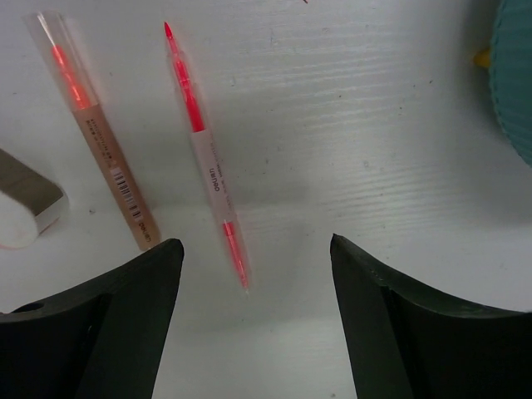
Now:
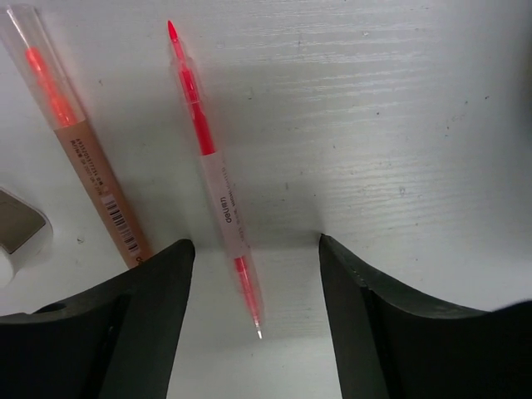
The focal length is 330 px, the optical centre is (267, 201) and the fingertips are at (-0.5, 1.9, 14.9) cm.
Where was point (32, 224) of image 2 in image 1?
[53, 194]
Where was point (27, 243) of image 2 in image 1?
[49, 209]
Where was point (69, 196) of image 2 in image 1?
[83, 171]
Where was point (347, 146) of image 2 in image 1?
[315, 125]
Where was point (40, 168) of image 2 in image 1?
[60, 146]
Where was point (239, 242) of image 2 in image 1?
[226, 209]
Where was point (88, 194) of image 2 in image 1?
[99, 167]
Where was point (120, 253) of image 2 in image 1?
[125, 219]
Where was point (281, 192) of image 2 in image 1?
[262, 166]
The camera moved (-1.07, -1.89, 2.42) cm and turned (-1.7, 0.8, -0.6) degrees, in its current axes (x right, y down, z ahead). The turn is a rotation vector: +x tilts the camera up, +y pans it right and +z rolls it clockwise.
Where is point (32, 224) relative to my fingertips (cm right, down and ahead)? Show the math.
Same point in image 1: (53, 194)
Lens distortion: small
With the camera's turn undone = (53, 194) rotated by (1.7, -0.8, 0.6) degrees = (46, 182)
Parallax in y = 182 − 224 = -42 px
Pixels from centre = 182 − 201 = -19 px
Depth = (focal length × move down − pixels from centre × move ahead) ÷ parallax = (330 × (-1.89) − (-19) × 2.42) ÷ (-42) = (-623.7 − (-45.98)) ÷ (-42) = -577.72 ÷ (-42) = 13.8 cm
Right of the camera ≈ -10.0 cm
Down from the camera ≈ 0.9 cm
From the fingertips = (right, down, depth) − fingertips = (-10.0, 0.9, 13.8) − (-0.5, 1.9, 14.9) = (-9.5, -1.0, -1.1) cm
Between the fingers? no
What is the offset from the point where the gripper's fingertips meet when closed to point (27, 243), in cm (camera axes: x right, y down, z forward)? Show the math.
Same point in image 1: (49, 209)
Lens distortion: small
With the camera's turn undone = (49, 209) rotated by (1.7, -0.8, 0.6) degrees = (42, 197)
Parallax in y = 197 − 243 = -46 px
Pixels from centre = 197 − 201 = -4 px
Depth = (focal length × move down − pixels from centre × move ahead) ÷ parallax = (330 × (-1.89) − (-4) × 2.42) ÷ (-46) = (-623.7 − (-9.68)) ÷ (-46) = -614.02 ÷ (-46) = 13.3 cm
Right of the camera = (x − centre x) × depth ÷ focal length = (27 − 267) × 13.3 ÷ 330 = -9.7 cm
Down from the camera = (y − centre y) × depth ÷ focal length = (243 − 201) × 13.3 ÷ 330 = 1.7 cm
From the fingertips = (right, down, depth) − fingertips = (-9.7, 1.7, 13.3) − (-0.5, 1.9, 14.9) = (-9.2, -0.2, -1.6) cm
Between the fingers? no
